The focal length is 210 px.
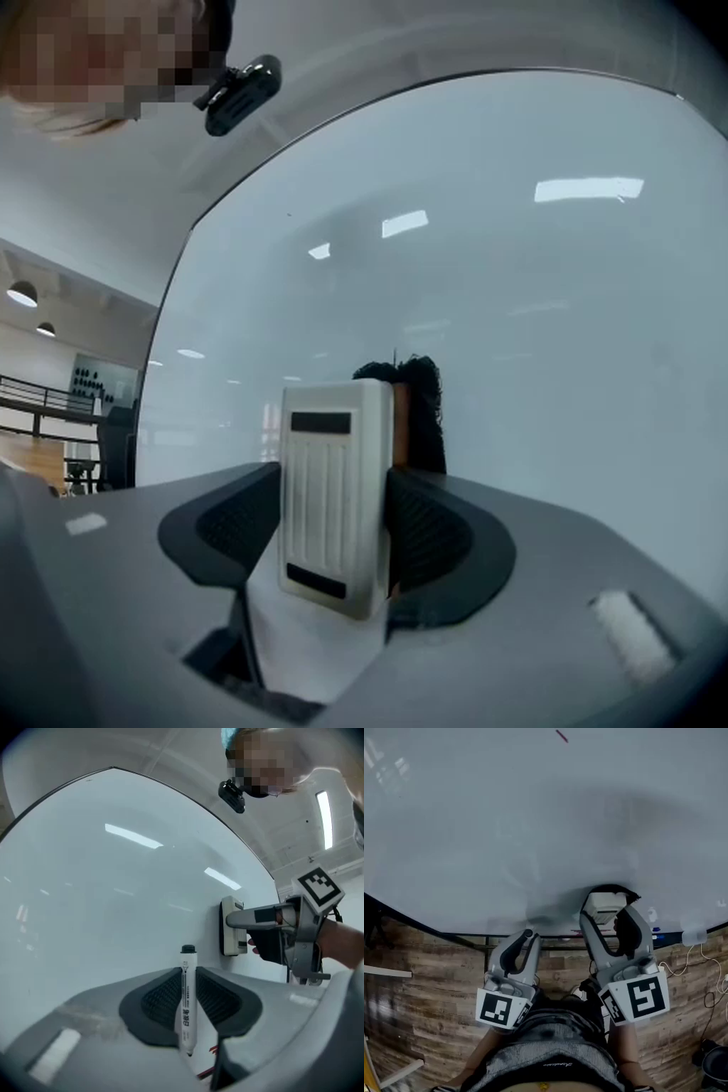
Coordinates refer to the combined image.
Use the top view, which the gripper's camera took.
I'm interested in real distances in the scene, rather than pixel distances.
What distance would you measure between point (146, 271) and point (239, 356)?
130.87 inches

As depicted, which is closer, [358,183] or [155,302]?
[358,183]

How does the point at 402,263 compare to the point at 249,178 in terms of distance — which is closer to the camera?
the point at 402,263

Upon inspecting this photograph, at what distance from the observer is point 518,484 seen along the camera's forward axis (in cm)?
8.8

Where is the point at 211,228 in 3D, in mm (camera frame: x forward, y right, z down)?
(334, -311, -288)

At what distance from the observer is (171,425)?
8.99 inches

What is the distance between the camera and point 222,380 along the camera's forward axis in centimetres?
19.1

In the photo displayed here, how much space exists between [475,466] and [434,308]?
0.089 m

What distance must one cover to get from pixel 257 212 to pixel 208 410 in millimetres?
286

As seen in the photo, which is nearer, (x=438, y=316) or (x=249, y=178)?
(x=438, y=316)

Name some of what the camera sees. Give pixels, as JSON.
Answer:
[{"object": "eraser", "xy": [336, 484]}, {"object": "board", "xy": [561, 325]}]

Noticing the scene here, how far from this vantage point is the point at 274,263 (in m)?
0.198

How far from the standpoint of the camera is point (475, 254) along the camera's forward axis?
121mm

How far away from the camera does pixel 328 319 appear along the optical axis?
0.504 feet

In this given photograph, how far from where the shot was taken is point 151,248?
176.5cm

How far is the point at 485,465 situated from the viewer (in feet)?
0.318

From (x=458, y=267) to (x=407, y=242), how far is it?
0.043 m

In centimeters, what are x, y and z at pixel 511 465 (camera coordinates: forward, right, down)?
(9.2, 7.4, 4.9)
